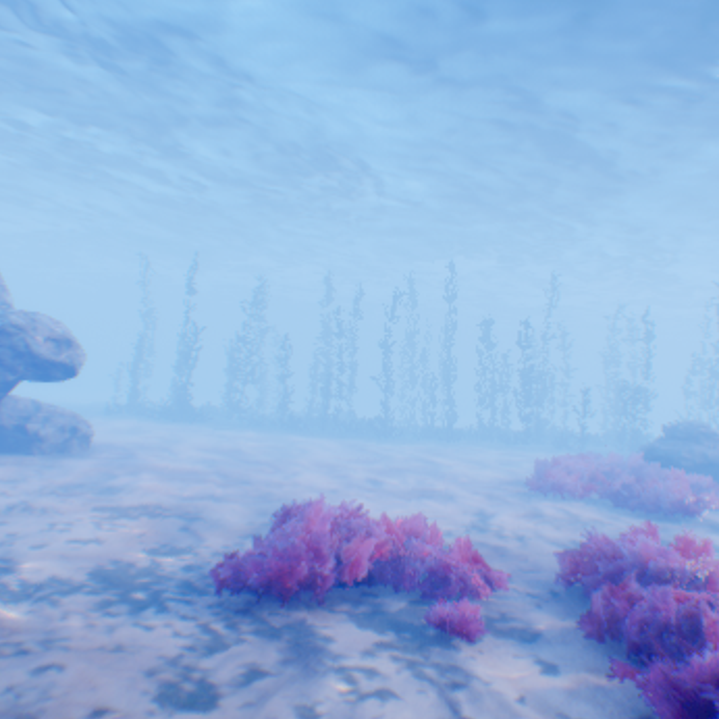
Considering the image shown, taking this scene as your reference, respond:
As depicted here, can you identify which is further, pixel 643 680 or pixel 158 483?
pixel 158 483

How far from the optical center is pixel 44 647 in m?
4.81

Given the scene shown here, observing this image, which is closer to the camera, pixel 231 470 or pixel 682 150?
pixel 231 470

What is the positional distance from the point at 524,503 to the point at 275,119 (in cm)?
2099

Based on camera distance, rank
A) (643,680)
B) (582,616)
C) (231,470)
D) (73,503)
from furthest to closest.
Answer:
1. (231,470)
2. (73,503)
3. (582,616)
4. (643,680)

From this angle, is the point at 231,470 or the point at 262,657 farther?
the point at 231,470

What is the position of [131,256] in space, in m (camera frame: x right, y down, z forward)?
(-20.84, -9.78, 64.71)

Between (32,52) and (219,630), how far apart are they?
82.4ft

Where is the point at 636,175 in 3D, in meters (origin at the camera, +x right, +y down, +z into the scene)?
(12.95, -8.55, 29.27)

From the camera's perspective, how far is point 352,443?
2343 centimetres

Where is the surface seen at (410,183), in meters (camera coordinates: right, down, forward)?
(2.82, -9.17, 34.13)

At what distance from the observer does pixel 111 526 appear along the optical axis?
8487 mm

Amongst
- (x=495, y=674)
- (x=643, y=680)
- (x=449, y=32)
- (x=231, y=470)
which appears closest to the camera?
(x=643, y=680)

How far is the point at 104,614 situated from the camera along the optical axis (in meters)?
5.49

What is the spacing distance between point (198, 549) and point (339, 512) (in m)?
1.65

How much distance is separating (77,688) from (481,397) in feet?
92.7

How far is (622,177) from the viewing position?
2975cm

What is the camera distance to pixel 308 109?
1032 inches

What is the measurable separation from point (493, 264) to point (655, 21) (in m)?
35.2

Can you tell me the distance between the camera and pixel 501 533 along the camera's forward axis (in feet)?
30.7

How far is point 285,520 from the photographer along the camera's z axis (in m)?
6.36

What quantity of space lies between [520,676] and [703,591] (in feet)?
5.32

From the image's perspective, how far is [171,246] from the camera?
189 ft
